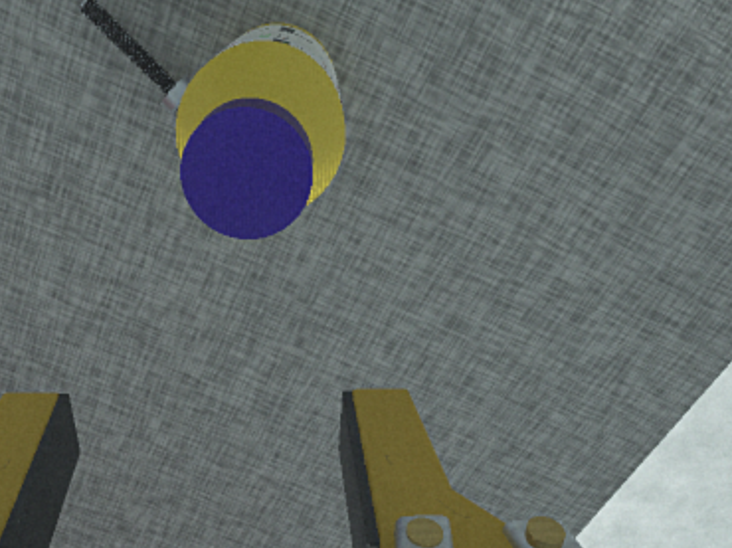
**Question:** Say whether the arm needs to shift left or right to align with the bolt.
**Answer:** Left!

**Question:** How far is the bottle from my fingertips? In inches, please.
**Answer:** The fingertips are 2.6 inches from the bottle.

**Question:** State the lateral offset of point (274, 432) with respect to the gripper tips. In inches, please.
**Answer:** It's 0.6 inches to the right.

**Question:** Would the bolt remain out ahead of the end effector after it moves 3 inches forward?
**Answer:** Yes.

